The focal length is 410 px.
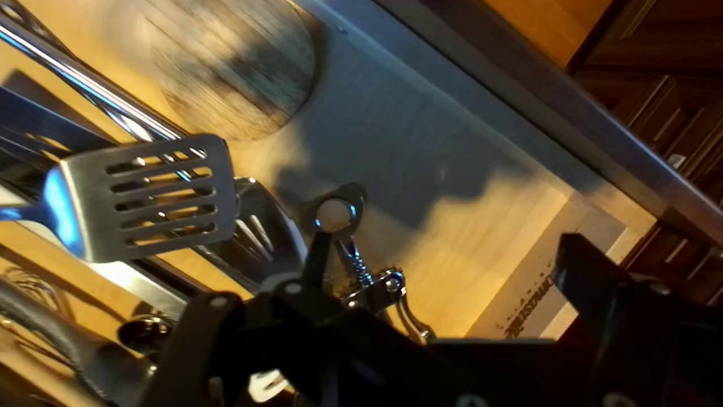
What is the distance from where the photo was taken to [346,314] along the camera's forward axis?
97mm

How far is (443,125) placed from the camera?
0.961 feet

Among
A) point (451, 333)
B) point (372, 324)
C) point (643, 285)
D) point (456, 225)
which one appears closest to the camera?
point (372, 324)

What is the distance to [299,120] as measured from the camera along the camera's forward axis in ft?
0.884

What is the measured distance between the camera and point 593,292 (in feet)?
0.443

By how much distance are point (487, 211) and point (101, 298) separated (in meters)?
0.288

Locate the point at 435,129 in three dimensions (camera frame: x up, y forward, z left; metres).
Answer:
(0.054, 0.293, -0.050)

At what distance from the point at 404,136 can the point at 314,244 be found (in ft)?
0.541

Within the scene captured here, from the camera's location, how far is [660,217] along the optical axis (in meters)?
0.298

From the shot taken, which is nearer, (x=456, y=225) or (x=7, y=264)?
(x=7, y=264)

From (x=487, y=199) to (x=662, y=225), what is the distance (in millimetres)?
125

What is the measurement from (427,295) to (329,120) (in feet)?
0.579

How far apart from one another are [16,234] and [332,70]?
220 mm

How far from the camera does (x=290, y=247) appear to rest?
266 millimetres

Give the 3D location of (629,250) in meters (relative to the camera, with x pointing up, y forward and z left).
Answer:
(-0.033, 0.304, -0.194)

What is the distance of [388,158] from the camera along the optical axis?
294 mm

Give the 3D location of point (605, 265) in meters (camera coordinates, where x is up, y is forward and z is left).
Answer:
(-0.019, 0.131, -0.076)

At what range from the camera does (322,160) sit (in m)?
0.283

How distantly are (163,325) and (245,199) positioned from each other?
0.105 meters

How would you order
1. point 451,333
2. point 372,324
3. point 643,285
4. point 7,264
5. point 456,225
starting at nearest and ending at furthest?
point 372,324 → point 643,285 → point 7,264 → point 456,225 → point 451,333

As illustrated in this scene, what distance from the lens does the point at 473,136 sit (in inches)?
11.90

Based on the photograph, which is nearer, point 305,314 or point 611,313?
point 305,314
